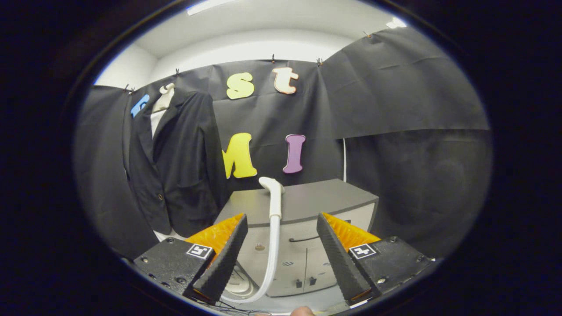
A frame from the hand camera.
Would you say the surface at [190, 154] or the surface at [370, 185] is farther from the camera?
the surface at [370, 185]
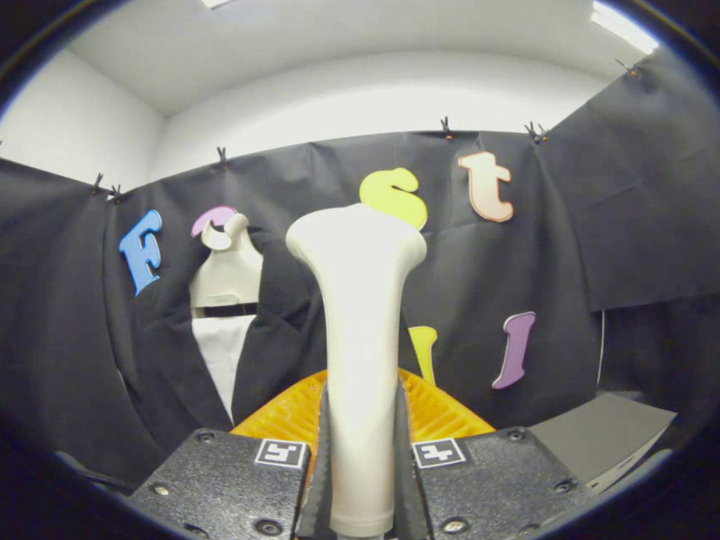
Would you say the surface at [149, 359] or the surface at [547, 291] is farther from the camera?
the surface at [547, 291]
